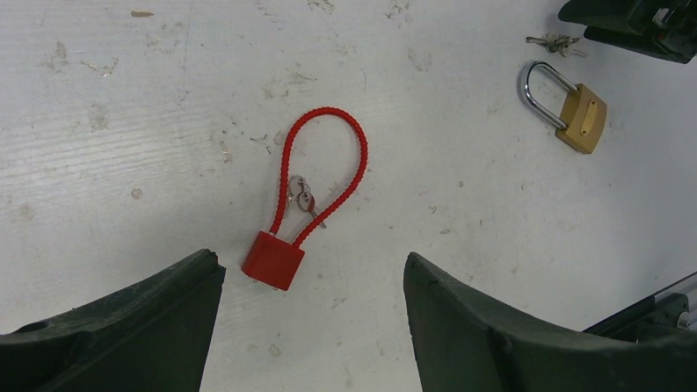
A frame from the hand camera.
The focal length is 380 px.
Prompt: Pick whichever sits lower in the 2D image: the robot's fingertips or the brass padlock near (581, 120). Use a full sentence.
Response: In the 2D image, the robot's fingertips appear lower than the brass padlock near (581, 120).

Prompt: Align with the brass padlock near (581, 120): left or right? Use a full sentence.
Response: Measured against the claw, the brass padlock near (581, 120) lies right.

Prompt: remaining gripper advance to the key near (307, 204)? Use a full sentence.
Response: Moving straight along its axis, the tool tip reaches the level of the key near (307, 204) after 10.1 cm.

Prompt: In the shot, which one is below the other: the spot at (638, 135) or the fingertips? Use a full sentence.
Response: In the shot, the fingertips are below the spot at (638, 135).

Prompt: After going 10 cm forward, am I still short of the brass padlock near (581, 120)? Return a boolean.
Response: True

